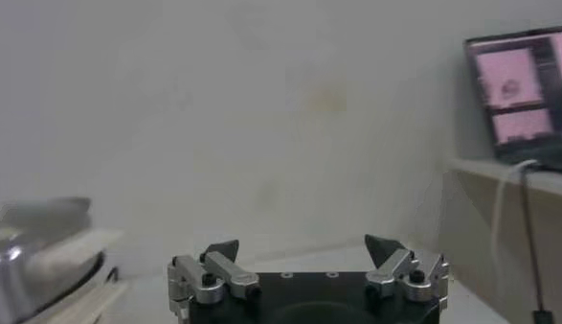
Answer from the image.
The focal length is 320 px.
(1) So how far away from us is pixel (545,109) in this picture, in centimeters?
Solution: That's 63 centimeters.
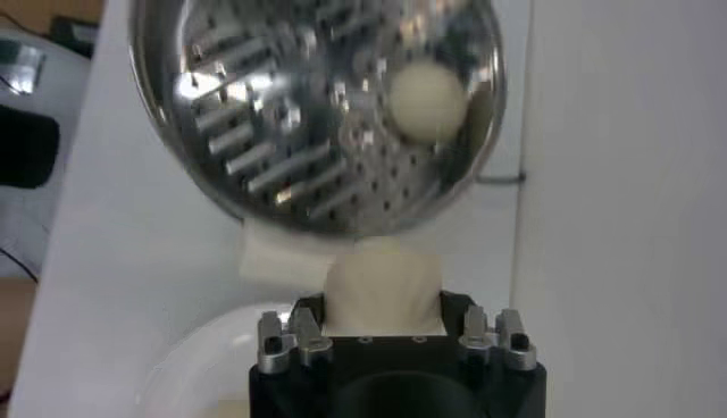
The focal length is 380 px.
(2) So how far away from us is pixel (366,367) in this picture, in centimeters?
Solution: That's 15 centimeters.
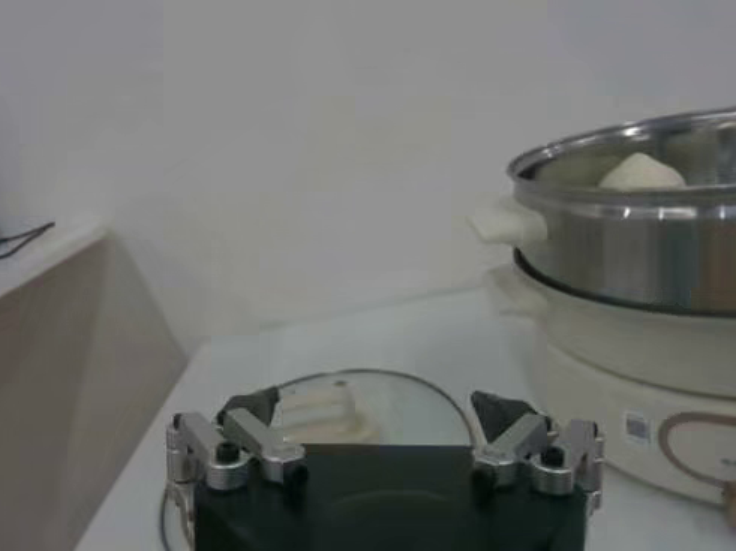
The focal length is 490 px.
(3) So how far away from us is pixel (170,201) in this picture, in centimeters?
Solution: That's 68 centimeters.
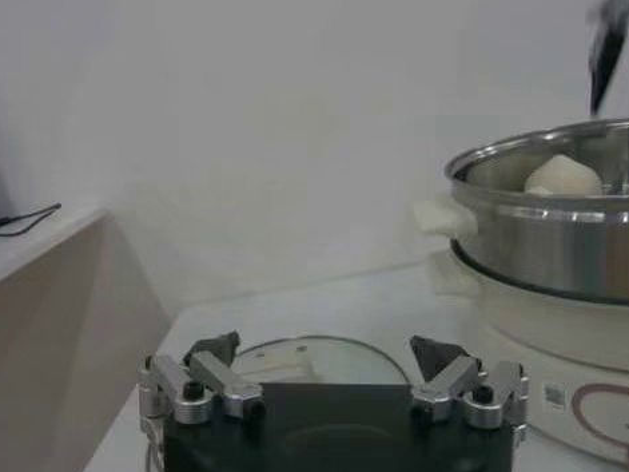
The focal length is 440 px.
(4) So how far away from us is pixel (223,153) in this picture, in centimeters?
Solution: That's 69 centimeters.
